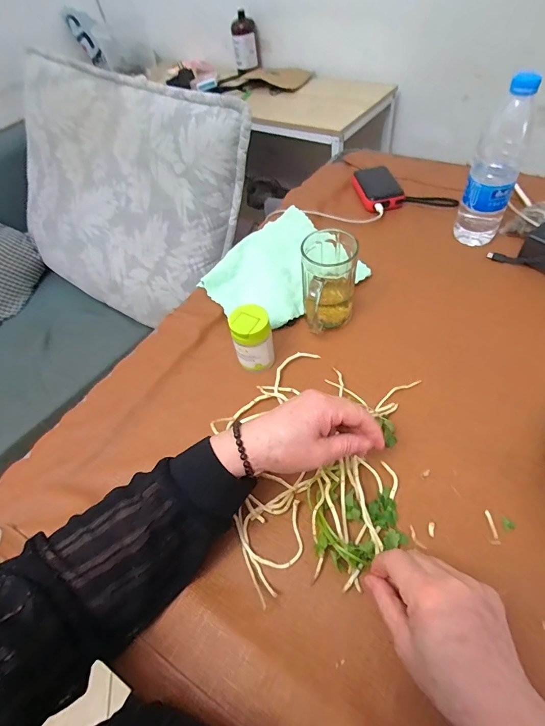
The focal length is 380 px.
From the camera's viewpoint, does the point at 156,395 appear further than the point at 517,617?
Yes

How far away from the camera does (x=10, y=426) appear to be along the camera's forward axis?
3.496 ft

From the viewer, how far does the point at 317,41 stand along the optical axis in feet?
3.678

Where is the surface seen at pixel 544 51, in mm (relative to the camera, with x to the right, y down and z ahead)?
(613, -702, 858)

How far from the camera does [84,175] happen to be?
1120 millimetres

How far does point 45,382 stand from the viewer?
1120 mm

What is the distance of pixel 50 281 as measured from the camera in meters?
1.318

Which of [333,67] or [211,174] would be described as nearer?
[211,174]

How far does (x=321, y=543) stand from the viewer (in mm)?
351

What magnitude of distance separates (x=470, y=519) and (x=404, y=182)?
612 mm

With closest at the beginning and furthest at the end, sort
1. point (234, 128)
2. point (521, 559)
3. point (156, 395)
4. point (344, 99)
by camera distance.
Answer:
point (521, 559) → point (156, 395) → point (234, 128) → point (344, 99)

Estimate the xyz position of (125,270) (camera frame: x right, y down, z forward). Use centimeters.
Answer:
(-41.0, -25.7, 106.1)

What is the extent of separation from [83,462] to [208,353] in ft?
0.673

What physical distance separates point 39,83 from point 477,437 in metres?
1.442

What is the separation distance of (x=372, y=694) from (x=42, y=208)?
4.670ft

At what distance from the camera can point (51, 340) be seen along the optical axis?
115.1cm

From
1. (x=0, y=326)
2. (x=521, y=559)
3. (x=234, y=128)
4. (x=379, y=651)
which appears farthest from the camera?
(x=0, y=326)

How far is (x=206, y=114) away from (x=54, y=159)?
0.599 metres

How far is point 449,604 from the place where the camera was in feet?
0.833

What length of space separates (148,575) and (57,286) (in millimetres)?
1202

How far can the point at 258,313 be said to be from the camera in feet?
1.526

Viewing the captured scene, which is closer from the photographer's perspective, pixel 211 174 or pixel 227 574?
pixel 227 574

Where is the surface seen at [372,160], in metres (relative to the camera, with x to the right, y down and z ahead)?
(0.211, -0.427, 0.803)
